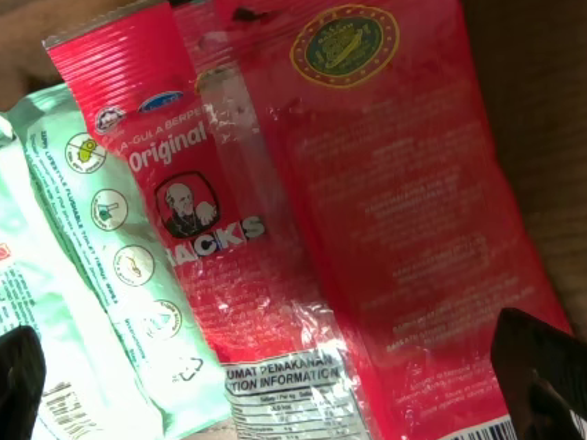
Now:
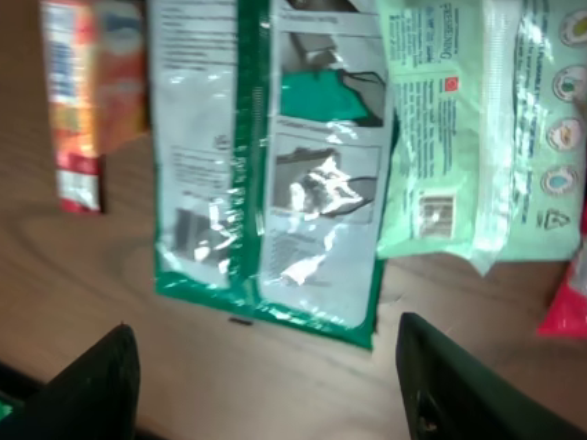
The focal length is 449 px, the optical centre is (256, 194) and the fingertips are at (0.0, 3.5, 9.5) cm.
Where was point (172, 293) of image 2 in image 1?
out of view
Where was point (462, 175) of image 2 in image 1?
[66, 349]
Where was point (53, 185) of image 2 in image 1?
out of view
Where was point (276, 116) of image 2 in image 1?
out of view
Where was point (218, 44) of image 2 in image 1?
out of view
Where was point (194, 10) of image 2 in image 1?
out of view
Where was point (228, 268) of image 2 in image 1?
out of view
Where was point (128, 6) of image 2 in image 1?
out of view
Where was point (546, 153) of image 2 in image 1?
[127, 293]
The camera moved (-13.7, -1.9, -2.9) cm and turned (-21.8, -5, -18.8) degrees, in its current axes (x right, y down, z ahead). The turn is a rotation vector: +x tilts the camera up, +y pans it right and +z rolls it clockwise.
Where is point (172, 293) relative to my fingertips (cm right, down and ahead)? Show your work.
Match in image 1: out of view, so can't triangulate
Depth ≈ 28.8 cm
Right of the camera = (x - centre x) × depth / focal length = (172 - 256) × 28.8 / 449 = -5.4 cm
Down from the camera = (y - centre y) × depth / focal length = (293 - 194) × 28.8 / 449 = 6.4 cm
From the fingertips = (right, down, depth) - fingertips = (-5.4, 6.4, 28.8) - (0.0, 3.5, 9.5) = (-5.4, 2.9, 19.3) cm
Is that point where the fingertips would close? no
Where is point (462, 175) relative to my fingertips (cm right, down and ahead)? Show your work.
Match in image 1: (66, 349)
Lens distortion: small
With the camera's turn undone = (66, 349) rotated by (21.8, 5, 18.8) degrees = (105, 115)
Parallax in x = 105 - 462 = -357 px
Pixels from centre = 105 - 256 = -151 px
Depth = (focal length × move right - pixels from centre × move ahead) / parallax = (449 × (-13.7) - (-151) × (-2.9)) / (-357) = (-6151.3 - 437.9) / (-357) = -6589.2 / (-357) = 18.5 cm
Right of the camera = (x - centre x) × depth / focal length = (462 - 256) × 18.5 / 449 = 8.5 cm
Down from the camera = (y - centre y) × depth / focal length = (175 - 194) × 18.5 / 449 = -0.8 cm
From the fingertips = (right, down, depth) - fingertips = (8.5, -0.8, 18.5) - (0.0, 3.5, 9.5) = (8.5, -4.3, 9.0) cm
Is that point where the fingertips would close? no
